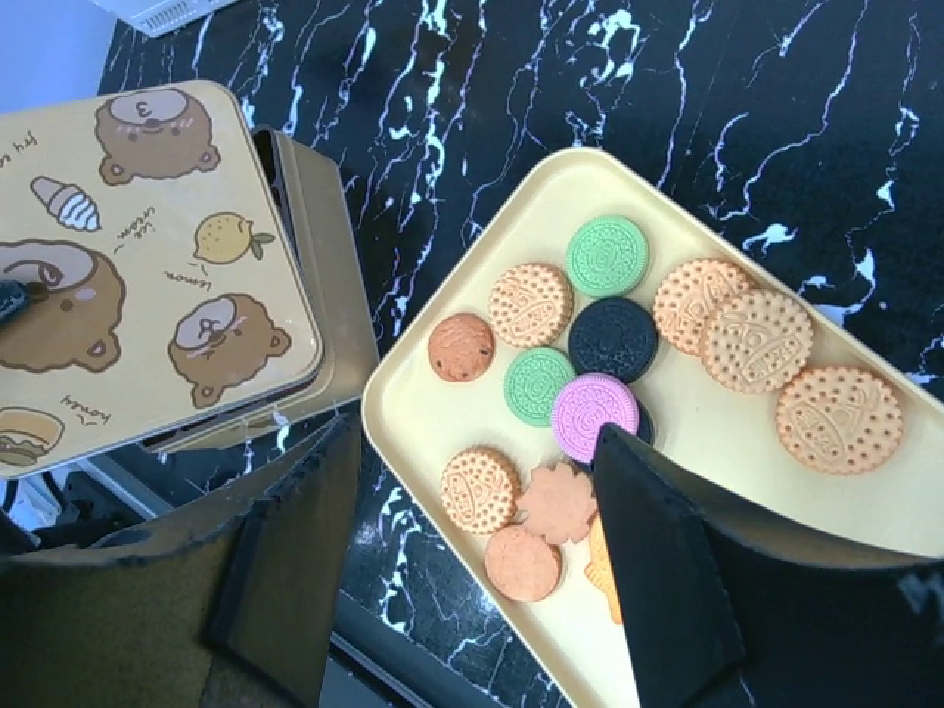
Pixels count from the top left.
<question>Lateral offset direction of the yellow tray at pixel <421, 419> relative to the TCP: left or right?</question>
<answer>Left</answer>
<question>Which way to the orange cookie at pixel <841, 424> from the tool tip, left or right?</question>
<answer>Right</answer>
<question>Camera distance of the yellow tray at pixel <421, 419>? In m, please.</question>
<answer>0.360m</answer>
<question>Would you say the lid at pixel <168, 317> is left or right of the gripper?</question>
<answer>Left</answer>
